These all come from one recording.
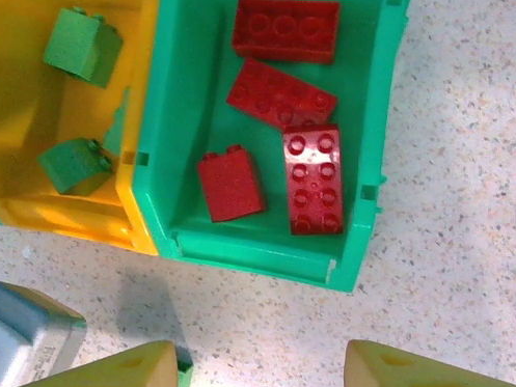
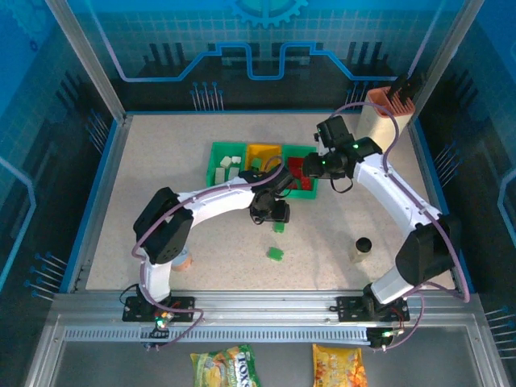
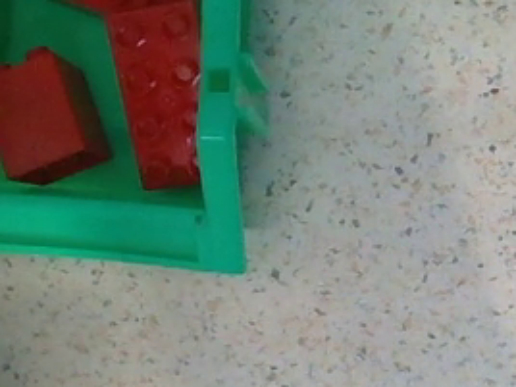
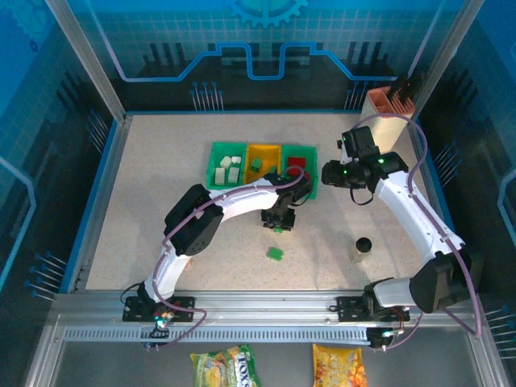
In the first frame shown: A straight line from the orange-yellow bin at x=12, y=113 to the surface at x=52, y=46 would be 5.2 cm long.
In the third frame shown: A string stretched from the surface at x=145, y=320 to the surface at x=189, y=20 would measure 11.6 cm.
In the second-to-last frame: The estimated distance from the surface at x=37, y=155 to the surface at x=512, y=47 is 17.3 cm.
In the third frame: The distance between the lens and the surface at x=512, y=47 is 27.4 cm.
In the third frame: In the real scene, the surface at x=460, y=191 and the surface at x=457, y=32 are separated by 5.8 cm, point to point.
